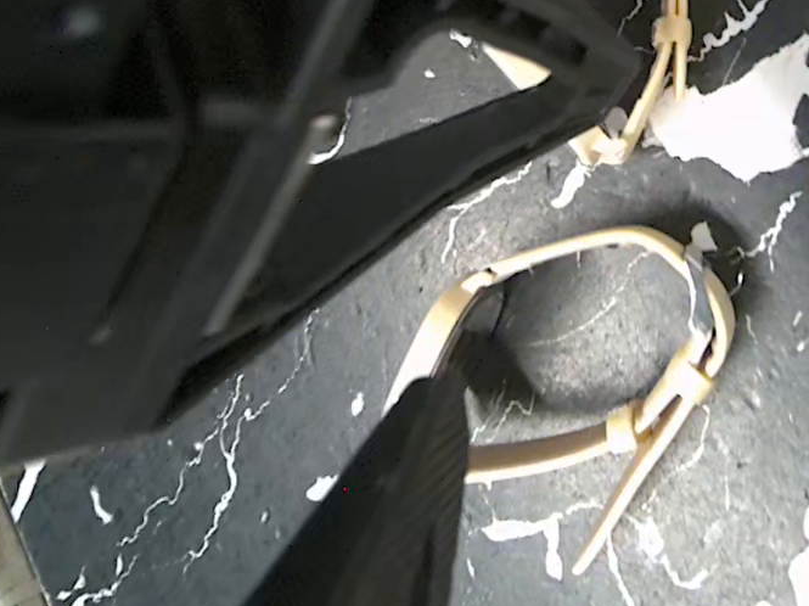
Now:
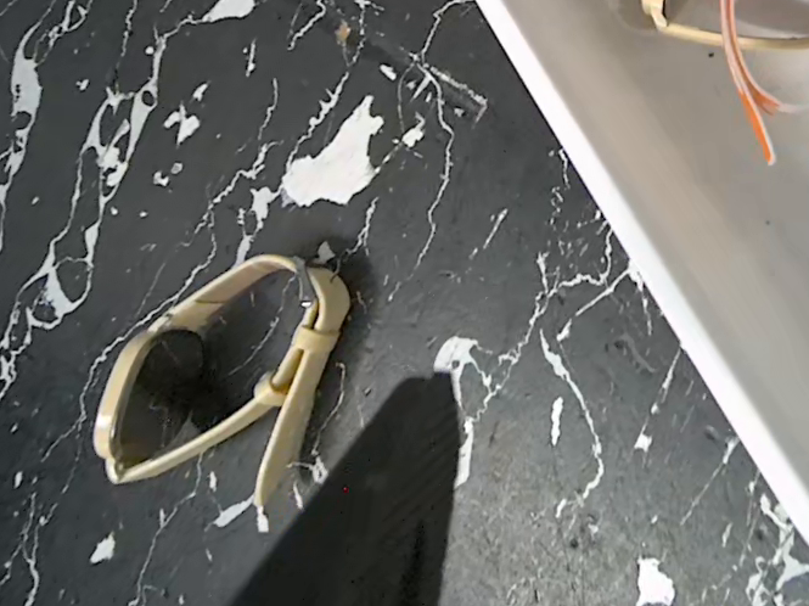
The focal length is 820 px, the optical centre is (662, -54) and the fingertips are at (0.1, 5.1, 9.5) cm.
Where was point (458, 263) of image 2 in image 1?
out of view
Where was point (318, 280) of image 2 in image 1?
[712, 295]
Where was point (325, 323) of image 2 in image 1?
[715, 363]
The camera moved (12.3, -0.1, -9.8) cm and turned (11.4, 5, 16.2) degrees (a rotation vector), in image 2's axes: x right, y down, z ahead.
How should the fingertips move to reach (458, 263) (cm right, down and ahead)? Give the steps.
Same point in image 1: out of view, so can't triangulate
Estimated depth ≈ 24.7 cm
Right of the camera ≈ -6.2 cm
Down from the camera ≈ 8.9 cm
From the fingertips = (right, down, depth) - fingertips = (-6.2, 8.9, 24.7) - (0.1, 5.1, 9.5) = (-6.3, 3.8, 15.2) cm
Between the fingers? no
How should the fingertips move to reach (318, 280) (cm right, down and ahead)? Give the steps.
Same point in image 1: (712, 295)
Lens distortion: small
Without the rotation = (712, 295) rotated by (-11.4, -5, -16.2) degrees = (773, 481)
Parallax in x = 773 - 318 = 455 px
Pixels from centre = 773 - 662 = 111 px
Depth = (focal length × move right - pixels from centre × move ahead) / parallax = (820 × 12.3 - 111 × (-9.8)) / 455 = (10086 - (-1087.8)) / 455 = 11173.8 / 455 = 24.6 cm
Right of the camera ≈ -10.3 cm
Down from the camera ≈ 9.3 cm
From the fingertips = (right, down, depth) - fingertips = (-10.3, 9.3, 24.6) - (0.1, 5.1, 9.5) = (-10.4, 4.2, 15.1) cm
Between the fingers? no
